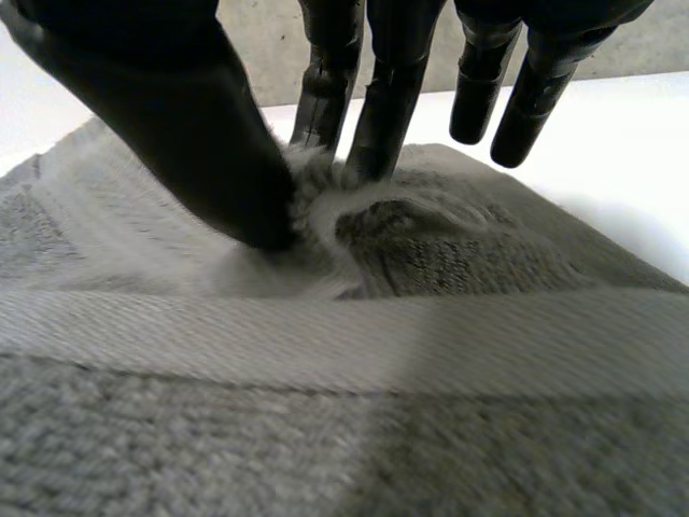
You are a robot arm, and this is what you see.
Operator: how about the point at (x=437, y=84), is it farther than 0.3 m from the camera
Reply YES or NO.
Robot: YES
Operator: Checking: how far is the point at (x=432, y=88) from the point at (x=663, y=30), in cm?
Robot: 24.8 cm
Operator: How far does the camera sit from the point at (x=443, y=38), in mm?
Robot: 533 mm
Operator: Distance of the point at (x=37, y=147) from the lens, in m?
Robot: 0.690 m
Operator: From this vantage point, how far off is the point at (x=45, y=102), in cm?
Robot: 69.4 cm
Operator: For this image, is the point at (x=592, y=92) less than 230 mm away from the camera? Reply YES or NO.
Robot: NO
